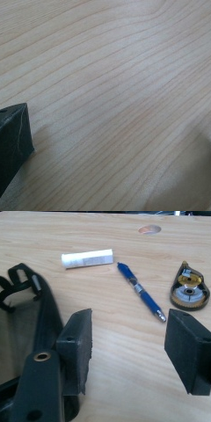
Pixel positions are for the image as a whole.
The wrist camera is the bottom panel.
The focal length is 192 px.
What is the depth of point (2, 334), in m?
0.256
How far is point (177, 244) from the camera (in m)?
0.361
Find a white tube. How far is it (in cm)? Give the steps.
Position in the image: (86, 257)
Edges: (62, 261), (112, 256)
Apparent size = sqrt((112 - 62)^2 + (261 - 256)^2) = 50 px
Physical size ≈ 8.9 cm
Distance from the camera = focal length * physical size / apparent size = 192 * 8.9 / 50 = 34.2 cm
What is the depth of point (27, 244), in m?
0.448
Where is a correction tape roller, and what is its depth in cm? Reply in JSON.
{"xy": [189, 292], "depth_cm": 25.2}
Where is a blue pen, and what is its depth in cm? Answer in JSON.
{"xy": [141, 290], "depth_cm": 26.7}
